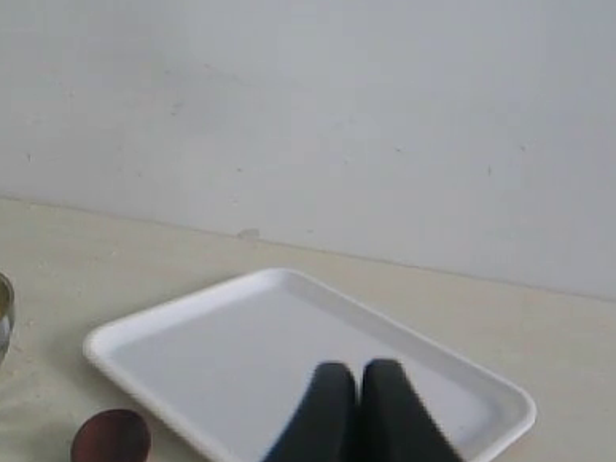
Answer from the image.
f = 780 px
<question>Where in the image do you see the tray, and how far from the camera (in mm)? If something is missing from the image, reply null.</question>
<answer>[226, 344], 566 millimeters</answer>
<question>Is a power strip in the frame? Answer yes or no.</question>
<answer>No.</answer>
